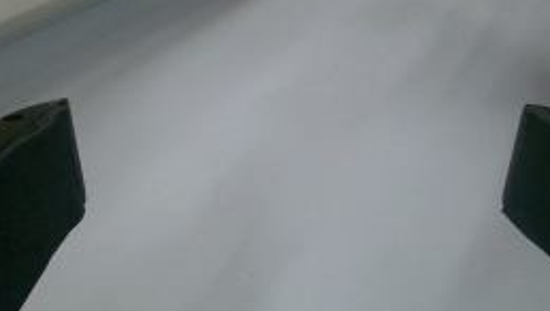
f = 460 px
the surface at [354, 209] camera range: 21.4 cm
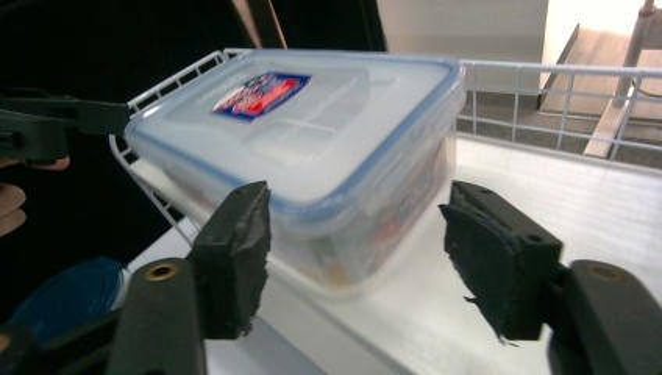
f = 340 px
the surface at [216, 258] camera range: 6.8 cm
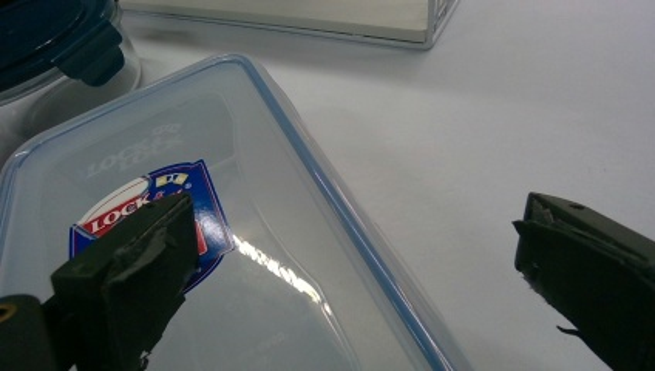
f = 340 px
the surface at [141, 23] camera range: 37.4 cm
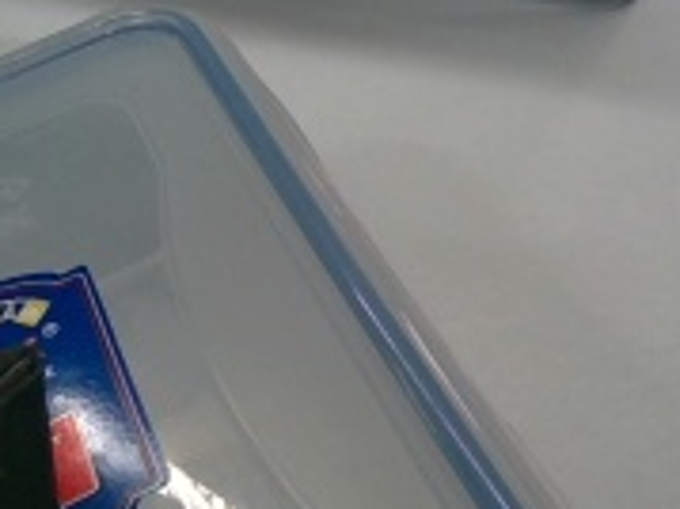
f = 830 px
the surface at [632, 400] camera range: 17.2 cm
